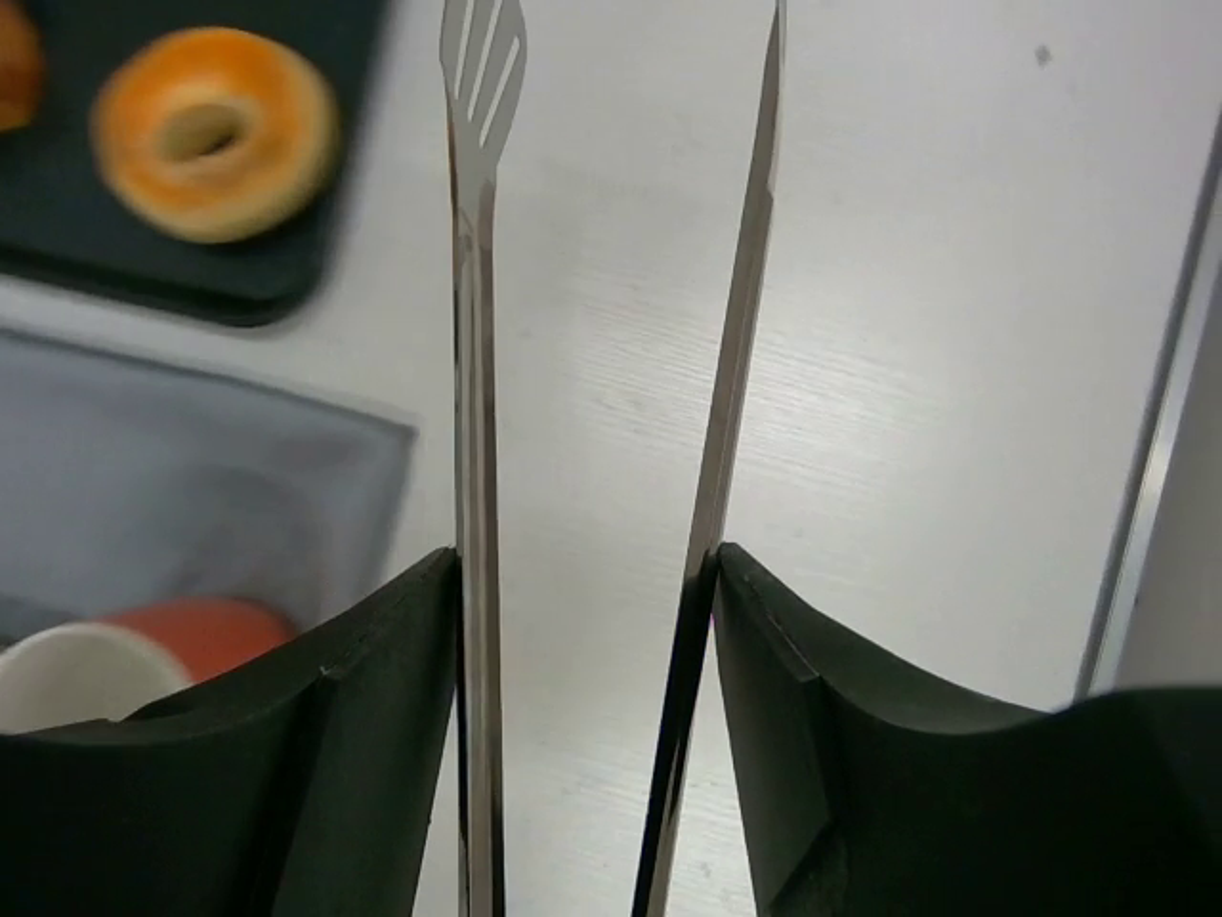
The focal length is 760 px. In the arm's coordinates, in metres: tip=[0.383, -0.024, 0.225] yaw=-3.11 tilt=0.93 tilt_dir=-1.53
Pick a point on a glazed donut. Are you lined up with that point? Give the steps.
Glazed donut: at (218, 123)
Going straight down, the gripper lands at: (608, 529)
Gap right in the picture: about -0.165 m
Gap up in the picture: about 0.175 m
Picture right, in the arm's axes = (cos(yaw), sin(yaw)) = (cos(-3.11), sin(-3.11)) = (-1.000, -0.032)
Picture up, in the arm's axes = (-sin(yaw), cos(yaw)) = (0.032, -1.000)
Move = gap right * picture right + gap up * picture up = -0.165 * (-1.000, -0.032) + 0.175 * (0.032, -1.000) = (0.171, -0.170) m
Target = tip + move = (0.383, -0.024) + (0.171, -0.170) = (0.554, -0.194) m
Length of the move = sqrt(0.171^2 + (-0.170)^2) = 0.241 m
Lined up (within 0.02 m)? 0.241 >= 0.02, so no
